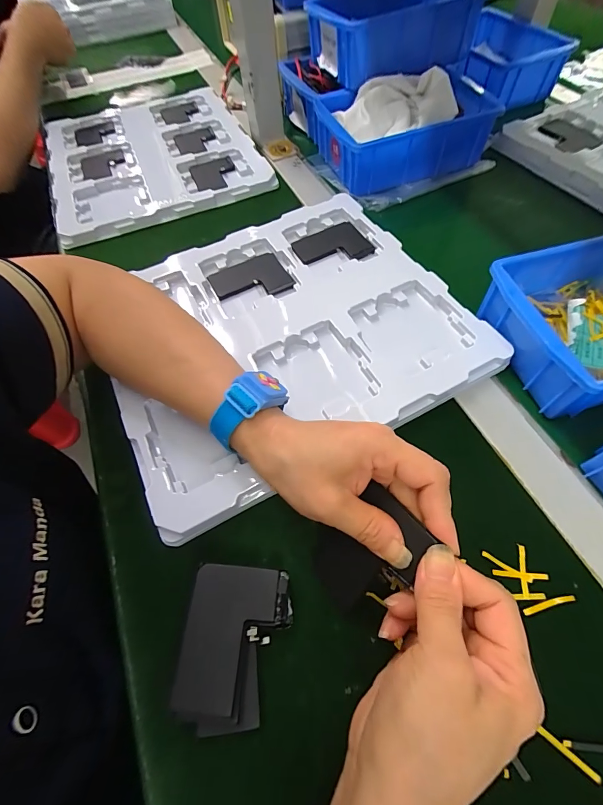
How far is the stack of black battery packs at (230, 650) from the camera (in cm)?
21.8
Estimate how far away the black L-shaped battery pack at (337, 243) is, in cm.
40.1
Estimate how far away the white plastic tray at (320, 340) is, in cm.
33.8
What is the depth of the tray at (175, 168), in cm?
52.5
